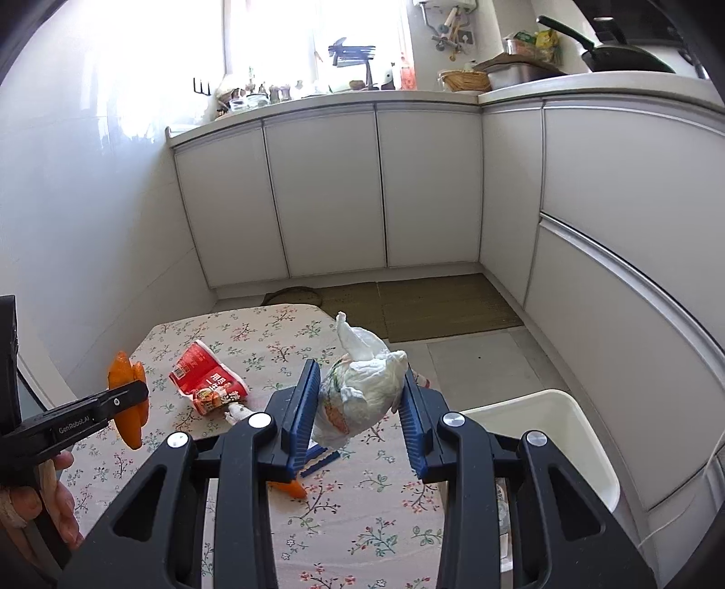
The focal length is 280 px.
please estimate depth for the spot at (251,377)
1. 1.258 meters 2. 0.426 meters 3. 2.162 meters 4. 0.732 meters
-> 2
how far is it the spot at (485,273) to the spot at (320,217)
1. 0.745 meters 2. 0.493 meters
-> 1
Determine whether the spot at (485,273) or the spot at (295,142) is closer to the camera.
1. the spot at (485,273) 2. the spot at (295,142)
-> 2
